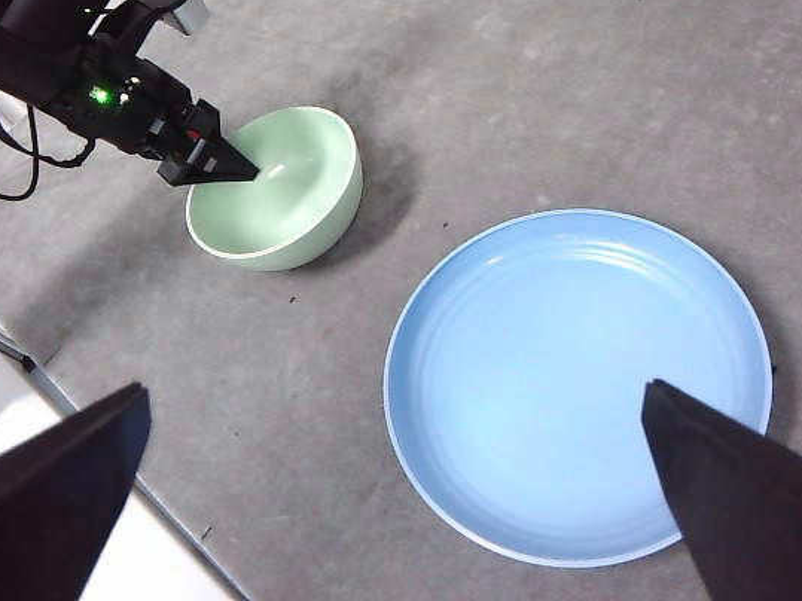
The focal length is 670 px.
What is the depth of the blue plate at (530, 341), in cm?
35.8
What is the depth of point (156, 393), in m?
0.47
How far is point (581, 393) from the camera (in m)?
0.37
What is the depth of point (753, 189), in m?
0.40
